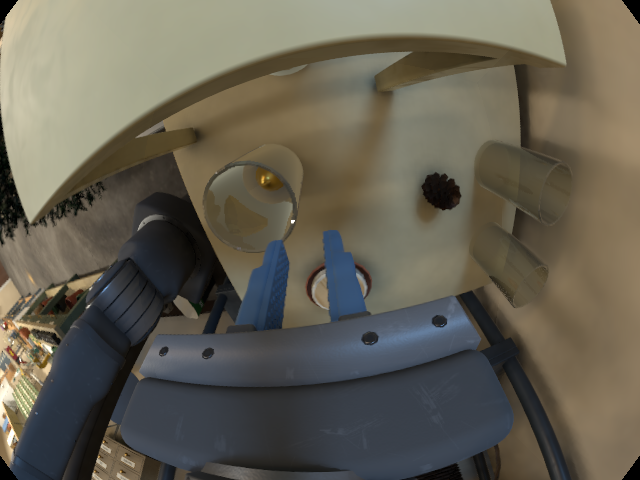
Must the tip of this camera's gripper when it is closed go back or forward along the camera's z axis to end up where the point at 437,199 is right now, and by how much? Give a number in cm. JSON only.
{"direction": "forward", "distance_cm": 11.0}

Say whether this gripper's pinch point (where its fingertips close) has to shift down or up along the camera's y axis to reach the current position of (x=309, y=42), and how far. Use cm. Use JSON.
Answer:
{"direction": "up", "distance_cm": 5.3}

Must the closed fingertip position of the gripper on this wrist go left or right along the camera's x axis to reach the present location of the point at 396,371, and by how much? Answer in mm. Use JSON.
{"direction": "right", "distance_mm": 29}

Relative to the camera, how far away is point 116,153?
0.396 feet

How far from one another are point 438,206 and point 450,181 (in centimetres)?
3.7

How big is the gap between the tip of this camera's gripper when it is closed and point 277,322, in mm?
62

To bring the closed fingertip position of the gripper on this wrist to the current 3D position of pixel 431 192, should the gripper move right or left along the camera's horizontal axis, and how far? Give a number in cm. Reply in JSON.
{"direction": "right", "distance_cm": 15.1}

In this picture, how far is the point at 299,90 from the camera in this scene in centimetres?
23.1

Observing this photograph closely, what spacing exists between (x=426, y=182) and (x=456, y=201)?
0.052 meters

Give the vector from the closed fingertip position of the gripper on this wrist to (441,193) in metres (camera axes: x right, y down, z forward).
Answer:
(0.155, -0.061, 0.094)

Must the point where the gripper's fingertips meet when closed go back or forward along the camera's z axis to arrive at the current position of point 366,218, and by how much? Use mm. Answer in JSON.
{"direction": "forward", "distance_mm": 161}

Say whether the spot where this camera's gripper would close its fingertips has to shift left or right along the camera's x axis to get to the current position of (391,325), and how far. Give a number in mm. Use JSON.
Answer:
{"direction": "right", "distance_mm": 30}

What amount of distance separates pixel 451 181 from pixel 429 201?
0.040 m

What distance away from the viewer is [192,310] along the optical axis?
1313mm

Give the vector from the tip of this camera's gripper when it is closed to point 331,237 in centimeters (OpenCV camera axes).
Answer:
(1.6, -0.7, -1.7)

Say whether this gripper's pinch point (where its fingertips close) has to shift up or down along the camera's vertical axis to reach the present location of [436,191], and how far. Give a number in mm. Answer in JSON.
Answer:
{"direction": "up", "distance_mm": 66}

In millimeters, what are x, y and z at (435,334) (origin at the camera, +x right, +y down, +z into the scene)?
(31, 26, 54)

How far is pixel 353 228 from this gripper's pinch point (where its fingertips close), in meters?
0.179

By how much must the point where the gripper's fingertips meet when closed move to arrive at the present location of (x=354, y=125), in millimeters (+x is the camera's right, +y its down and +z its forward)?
(51, -143, 100)

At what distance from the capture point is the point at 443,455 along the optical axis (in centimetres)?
2.7
